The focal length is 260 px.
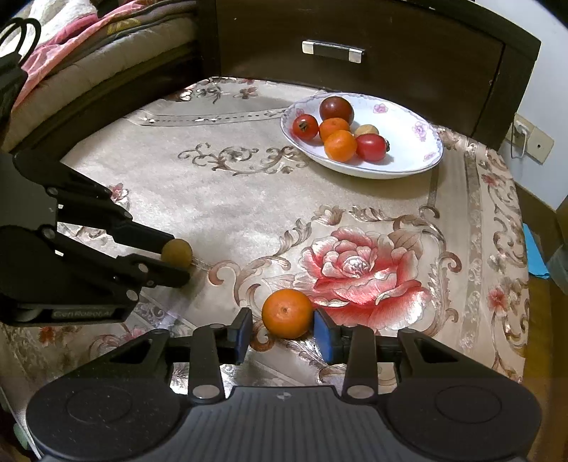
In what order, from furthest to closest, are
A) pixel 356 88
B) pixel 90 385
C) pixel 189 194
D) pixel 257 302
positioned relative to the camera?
1. pixel 356 88
2. pixel 189 194
3. pixel 257 302
4. pixel 90 385

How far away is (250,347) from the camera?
0.514 ft

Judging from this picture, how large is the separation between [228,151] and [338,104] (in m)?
0.14

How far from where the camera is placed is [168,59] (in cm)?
36.0

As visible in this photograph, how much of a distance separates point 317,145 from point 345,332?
22.3 centimetres

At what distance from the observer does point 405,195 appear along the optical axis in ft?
0.76

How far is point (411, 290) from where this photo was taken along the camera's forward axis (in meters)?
0.17

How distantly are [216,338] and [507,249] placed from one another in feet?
0.86

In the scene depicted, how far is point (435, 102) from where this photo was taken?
27.5 cm

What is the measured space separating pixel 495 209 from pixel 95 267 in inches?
13.67

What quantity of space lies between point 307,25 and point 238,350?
40.8 cm

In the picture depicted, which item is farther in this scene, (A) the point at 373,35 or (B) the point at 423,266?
(A) the point at 373,35

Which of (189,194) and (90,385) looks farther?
(189,194)

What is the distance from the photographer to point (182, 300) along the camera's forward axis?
0.576ft

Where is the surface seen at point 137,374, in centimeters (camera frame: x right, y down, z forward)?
(-4.0, 3.3, 5.7)

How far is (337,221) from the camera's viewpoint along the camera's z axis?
0.21 meters

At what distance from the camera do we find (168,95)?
381 millimetres

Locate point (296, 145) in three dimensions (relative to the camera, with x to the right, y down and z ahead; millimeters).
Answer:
(10, -95, 224)

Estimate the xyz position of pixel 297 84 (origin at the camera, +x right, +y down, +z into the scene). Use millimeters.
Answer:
(19, -267, 363)

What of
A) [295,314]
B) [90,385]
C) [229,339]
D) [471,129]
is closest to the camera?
[90,385]

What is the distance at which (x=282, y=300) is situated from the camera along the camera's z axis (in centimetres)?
13.4

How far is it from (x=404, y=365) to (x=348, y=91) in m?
0.38

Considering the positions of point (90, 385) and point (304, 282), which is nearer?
point (90, 385)
